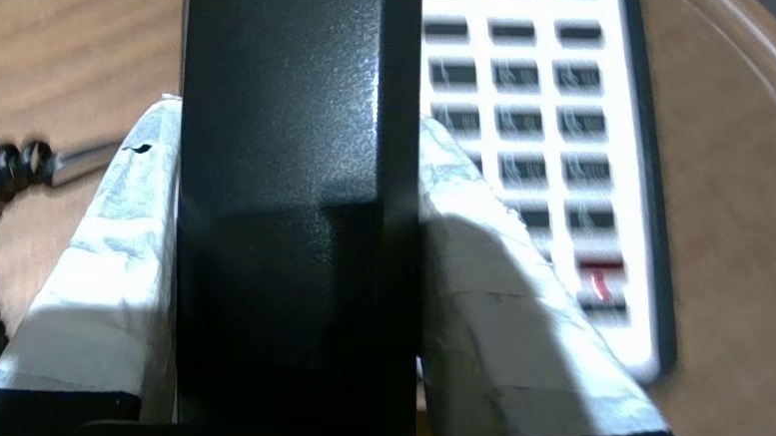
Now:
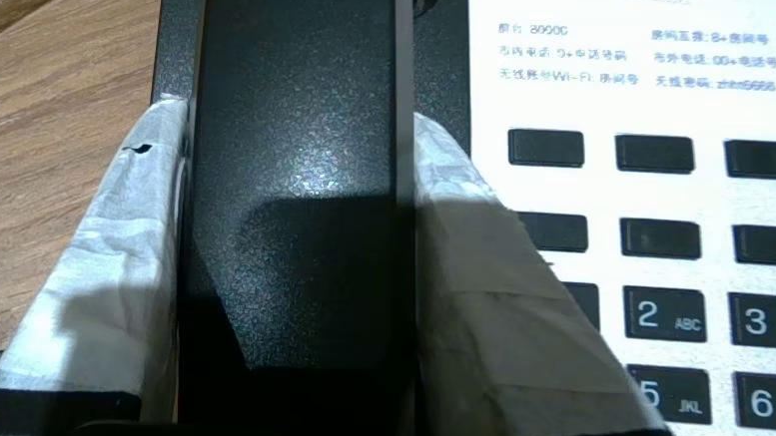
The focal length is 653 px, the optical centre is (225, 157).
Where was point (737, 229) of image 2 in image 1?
[563, 32]
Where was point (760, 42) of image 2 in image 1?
out of view
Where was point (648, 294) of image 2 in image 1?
[511, 76]
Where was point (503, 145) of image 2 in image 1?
out of view
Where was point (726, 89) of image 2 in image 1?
out of view
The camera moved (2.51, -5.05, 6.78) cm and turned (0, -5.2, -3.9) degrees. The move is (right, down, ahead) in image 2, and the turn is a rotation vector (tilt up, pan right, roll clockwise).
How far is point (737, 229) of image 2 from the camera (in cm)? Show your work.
Match in image 1: (563, 32)
Lens distortion: too large to triangulate
Estimated depth ≈ 14.3 cm
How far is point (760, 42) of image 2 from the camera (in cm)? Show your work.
Match in image 1: out of view, so can't triangulate
Estimated depth ≈ 15.0 cm
